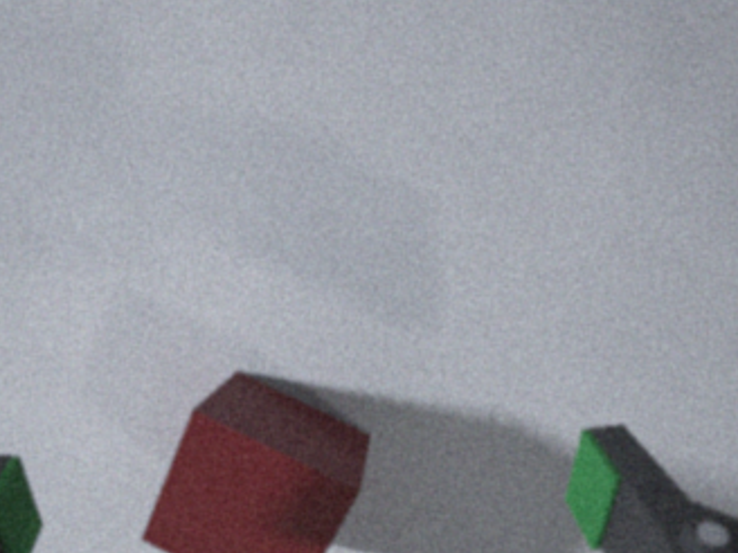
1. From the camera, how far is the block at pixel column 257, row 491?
11.6 centimetres
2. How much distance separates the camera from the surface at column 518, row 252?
14.3 centimetres
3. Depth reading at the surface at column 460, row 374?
14.6 centimetres
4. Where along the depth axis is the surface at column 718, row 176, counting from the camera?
13.8 centimetres
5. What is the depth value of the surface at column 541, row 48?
13.8 centimetres
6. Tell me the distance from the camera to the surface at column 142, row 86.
14.4 centimetres
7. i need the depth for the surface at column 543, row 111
14.0 centimetres
